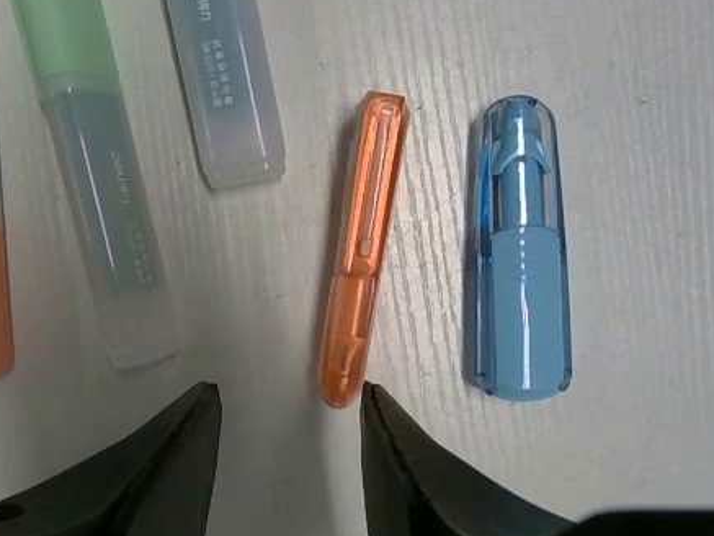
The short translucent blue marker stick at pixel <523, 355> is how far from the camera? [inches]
I'd estimate 7 inches.
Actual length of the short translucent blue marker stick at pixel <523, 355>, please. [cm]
Around 8 centimeters, longest side.
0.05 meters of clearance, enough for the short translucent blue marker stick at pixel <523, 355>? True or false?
True
